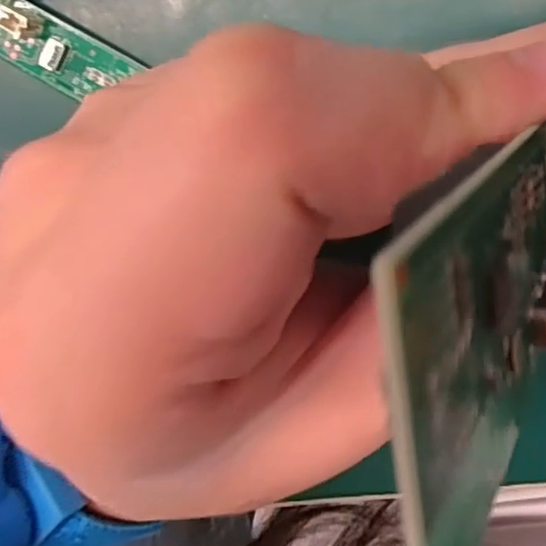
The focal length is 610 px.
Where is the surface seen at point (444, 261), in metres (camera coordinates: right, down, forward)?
(0.010, -0.001, 0.033)

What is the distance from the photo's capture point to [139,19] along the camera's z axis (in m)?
0.167

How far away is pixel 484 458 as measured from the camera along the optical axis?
0.139 ft

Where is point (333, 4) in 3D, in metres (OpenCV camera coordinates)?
(0.015, -0.068, 0.147)

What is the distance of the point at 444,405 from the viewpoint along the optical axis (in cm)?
3.5

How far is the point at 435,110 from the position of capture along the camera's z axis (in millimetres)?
53

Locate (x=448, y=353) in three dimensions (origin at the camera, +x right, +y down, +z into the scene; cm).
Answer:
(1.0, 0.4, 3.5)

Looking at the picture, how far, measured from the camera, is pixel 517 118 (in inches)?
2.16

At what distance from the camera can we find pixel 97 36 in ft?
0.560

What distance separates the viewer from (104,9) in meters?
0.169

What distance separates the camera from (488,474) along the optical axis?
4.3cm

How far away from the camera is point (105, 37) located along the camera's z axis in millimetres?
170
